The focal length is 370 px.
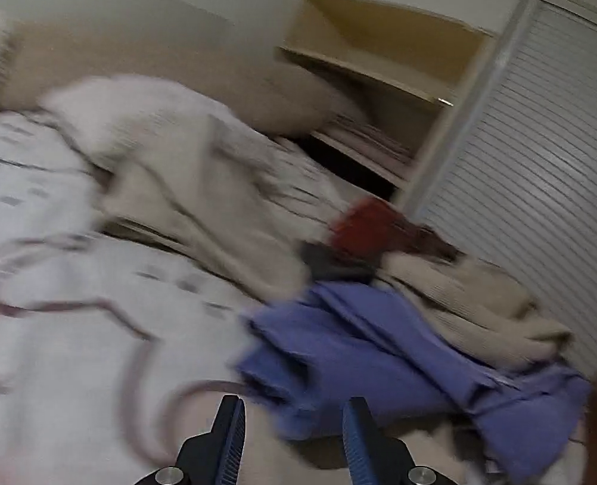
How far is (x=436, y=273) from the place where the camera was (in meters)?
0.37

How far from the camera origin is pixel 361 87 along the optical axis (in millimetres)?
1355

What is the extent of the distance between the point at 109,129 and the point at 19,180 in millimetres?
147

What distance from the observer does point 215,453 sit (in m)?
0.07

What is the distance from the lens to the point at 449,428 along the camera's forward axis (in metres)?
0.25

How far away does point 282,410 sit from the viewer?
0.756 feet

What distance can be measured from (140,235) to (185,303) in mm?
112

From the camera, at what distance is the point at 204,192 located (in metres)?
0.40

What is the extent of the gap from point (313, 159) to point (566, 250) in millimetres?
819

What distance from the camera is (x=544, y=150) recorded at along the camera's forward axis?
2.284 feet

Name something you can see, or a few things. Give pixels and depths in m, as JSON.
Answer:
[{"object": "slatted closet door", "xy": [590, 201], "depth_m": 0.627}, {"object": "crumpled purple garment", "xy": [382, 357], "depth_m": 0.255}]

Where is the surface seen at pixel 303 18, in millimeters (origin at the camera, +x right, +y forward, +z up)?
(21, 1268, 901)

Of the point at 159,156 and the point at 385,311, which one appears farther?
the point at 159,156

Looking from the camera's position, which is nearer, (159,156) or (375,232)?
(159,156)

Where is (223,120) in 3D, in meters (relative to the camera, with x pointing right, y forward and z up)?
(-0.122, 0.584, 0.208)

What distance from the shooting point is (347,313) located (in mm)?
302

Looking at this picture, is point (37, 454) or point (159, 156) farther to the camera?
point (159, 156)

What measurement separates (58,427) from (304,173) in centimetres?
83.4
